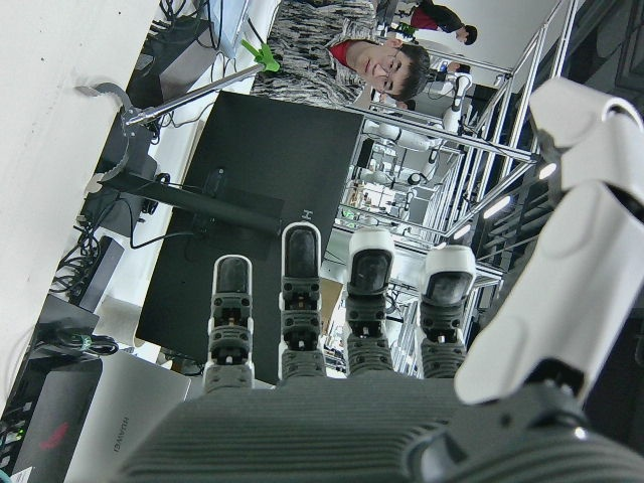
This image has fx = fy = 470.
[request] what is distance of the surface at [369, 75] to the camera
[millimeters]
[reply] Approx. 1586 millimeters.
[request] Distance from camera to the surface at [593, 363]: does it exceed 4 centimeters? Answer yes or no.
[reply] Yes.
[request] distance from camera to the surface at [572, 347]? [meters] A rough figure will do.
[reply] Approx. 0.09 meters.
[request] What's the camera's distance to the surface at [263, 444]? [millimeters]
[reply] Approx. 113 millimeters.
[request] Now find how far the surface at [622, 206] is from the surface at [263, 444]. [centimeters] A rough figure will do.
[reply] Approx. 9 centimeters.
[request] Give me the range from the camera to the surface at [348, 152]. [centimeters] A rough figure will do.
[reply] Approx. 86 centimeters.
